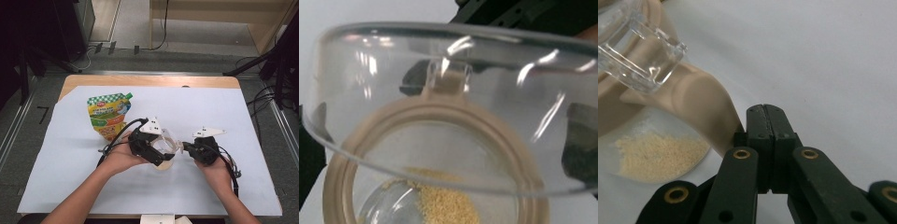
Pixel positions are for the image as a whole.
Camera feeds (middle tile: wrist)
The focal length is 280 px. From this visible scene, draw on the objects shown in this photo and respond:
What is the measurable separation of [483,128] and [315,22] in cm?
22.8

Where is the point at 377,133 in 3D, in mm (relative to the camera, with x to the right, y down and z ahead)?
(-25, 8, 97)

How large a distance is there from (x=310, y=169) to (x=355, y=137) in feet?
0.058

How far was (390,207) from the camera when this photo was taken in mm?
181

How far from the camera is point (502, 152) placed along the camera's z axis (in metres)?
0.100

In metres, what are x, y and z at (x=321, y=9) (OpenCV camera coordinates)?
(-0.126, -0.102, 0.268)

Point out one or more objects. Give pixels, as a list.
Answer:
- beige sealing ring (338,215)

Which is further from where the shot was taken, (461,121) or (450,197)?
(450,197)

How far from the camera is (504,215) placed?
189mm

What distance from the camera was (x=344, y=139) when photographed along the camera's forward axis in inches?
3.59

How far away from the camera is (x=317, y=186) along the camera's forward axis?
0.178 m

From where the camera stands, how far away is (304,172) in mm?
80

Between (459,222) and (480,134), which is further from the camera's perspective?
(459,222)

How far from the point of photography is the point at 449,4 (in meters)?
0.300

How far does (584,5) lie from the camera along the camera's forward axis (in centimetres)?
13.8

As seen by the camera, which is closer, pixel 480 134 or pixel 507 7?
pixel 480 134

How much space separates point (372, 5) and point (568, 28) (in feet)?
0.679

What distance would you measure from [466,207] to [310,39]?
0.197 m
